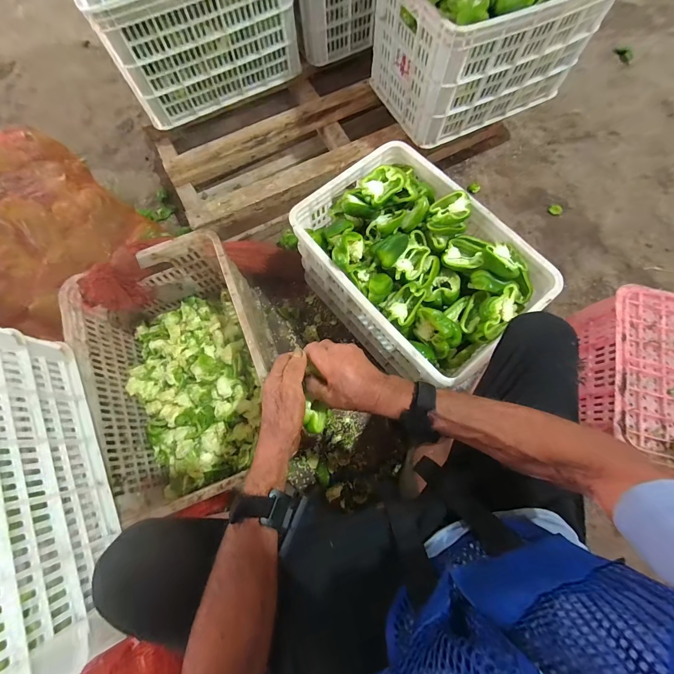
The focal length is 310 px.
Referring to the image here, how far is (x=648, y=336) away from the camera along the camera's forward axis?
1.979 feet

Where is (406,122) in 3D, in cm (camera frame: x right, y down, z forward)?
(20.1, -62.0, 89.4)

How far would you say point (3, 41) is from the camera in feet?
4.107

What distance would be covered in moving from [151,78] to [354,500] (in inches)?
46.44

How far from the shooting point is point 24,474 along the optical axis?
16.61 inches

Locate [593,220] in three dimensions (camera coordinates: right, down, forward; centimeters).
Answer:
(88.2, -40.2, 106.8)

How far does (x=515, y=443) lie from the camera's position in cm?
32.3

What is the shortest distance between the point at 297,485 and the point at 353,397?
50.0 cm

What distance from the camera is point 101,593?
31.4 centimetres

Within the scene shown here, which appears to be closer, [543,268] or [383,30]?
[543,268]

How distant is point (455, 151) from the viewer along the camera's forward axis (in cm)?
104.8

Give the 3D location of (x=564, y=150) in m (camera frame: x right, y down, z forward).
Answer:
(0.807, -0.660, 1.099)

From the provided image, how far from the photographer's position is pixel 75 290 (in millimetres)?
658

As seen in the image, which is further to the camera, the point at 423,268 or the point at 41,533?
the point at 423,268

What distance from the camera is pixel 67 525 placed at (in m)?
0.441

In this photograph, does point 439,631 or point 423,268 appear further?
point 423,268

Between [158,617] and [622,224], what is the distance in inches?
59.75

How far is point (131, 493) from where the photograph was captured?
23.57 inches

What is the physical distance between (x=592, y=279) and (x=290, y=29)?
112.7 centimetres

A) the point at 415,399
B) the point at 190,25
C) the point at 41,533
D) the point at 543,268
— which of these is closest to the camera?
the point at 415,399

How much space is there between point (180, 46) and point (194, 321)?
2.266 ft

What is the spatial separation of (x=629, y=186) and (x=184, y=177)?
1.399 m

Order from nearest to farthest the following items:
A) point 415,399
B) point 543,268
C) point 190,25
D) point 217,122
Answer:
1. point 415,399
2. point 543,268
3. point 190,25
4. point 217,122
